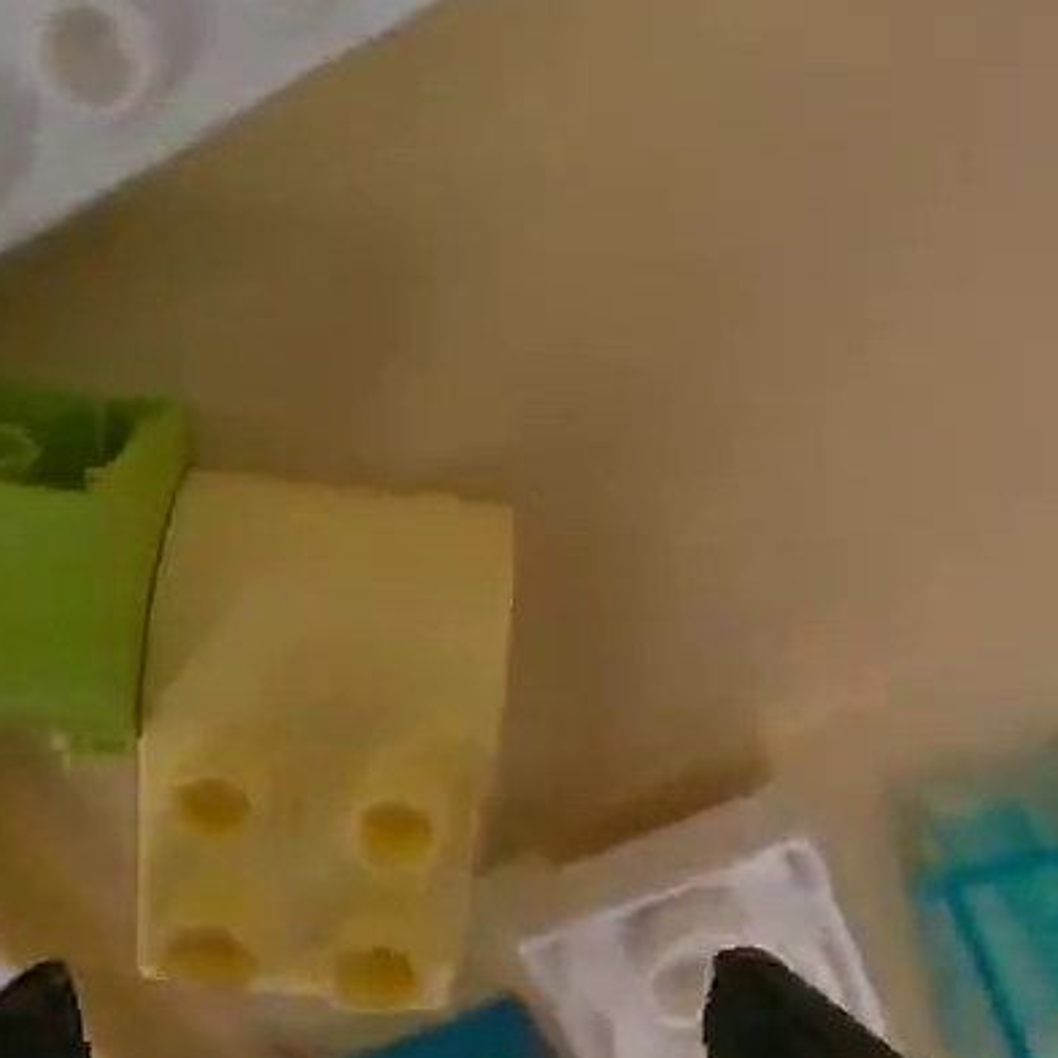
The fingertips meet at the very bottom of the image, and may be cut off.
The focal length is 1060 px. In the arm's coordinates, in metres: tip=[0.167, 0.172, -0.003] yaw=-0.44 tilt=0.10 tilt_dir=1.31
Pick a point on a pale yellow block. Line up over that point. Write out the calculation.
Pale yellow block: pixel (325, 746)
Spot straight below the gripper: (402, 946)
Error right in the image ~ -0.007 m
Error up in the image ~ 0.022 m
Image right, in the arm's axes = (cos(yaw), sin(yaw)) = (cos(-0.44), sin(-0.44)) = (0.905, -0.426)
Image up, in the arm's axes = (-sin(yaw), cos(yaw)) = (0.426, 0.905)
Move = error right * image right + error up * image up = -0.007 * (0.905, -0.426) + 0.022 * (0.426, 0.905) = (0.003, 0.023) m
Target = tip + move = (0.167, 0.172) + (0.003, 0.023) = (0.170, 0.195) m
Distance to move = sqrt(0.003**2 + 0.023**2) = 0.023 m
Lined up before the move (within 0.02 m)? 0.023 >= 0.02, so no
